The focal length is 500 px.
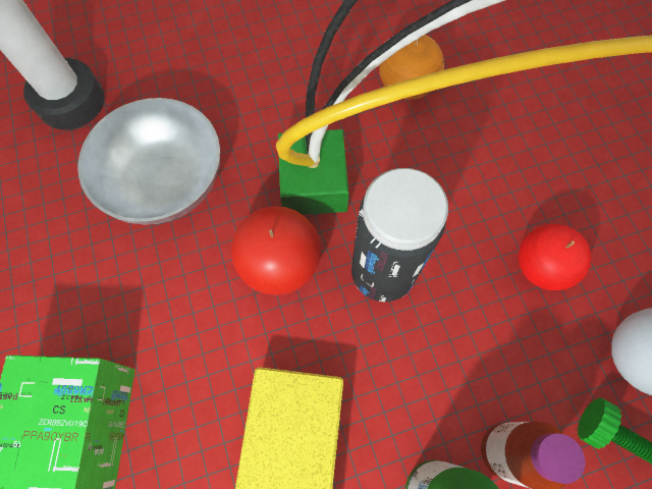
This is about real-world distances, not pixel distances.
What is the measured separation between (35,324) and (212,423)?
192 mm

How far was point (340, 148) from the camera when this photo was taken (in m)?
0.470

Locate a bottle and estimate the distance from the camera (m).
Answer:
(532, 454), 0.333 m

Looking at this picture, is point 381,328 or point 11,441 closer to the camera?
point 11,441

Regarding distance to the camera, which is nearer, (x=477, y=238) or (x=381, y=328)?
(x=381, y=328)

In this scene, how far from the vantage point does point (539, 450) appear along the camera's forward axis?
1.063ft

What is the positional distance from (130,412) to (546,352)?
1.220ft

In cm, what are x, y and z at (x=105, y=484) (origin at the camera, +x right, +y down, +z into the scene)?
(-17.4, 18.9, 39.1)

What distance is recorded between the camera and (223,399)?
434mm

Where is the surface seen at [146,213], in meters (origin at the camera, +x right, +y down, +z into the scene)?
(-0.176, -0.030, 0.486)

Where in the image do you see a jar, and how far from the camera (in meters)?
(396, 232), 0.324 meters

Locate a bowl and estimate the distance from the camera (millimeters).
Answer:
[150, 161], 514 millimeters

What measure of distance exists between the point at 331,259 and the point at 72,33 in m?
0.411

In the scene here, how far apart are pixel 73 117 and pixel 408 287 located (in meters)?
0.382

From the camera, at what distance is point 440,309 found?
1.514ft

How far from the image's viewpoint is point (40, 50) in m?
0.452

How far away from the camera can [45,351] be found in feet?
1.476

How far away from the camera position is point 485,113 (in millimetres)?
536

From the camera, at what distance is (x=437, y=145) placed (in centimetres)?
52.3

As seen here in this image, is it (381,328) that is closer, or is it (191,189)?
(381,328)
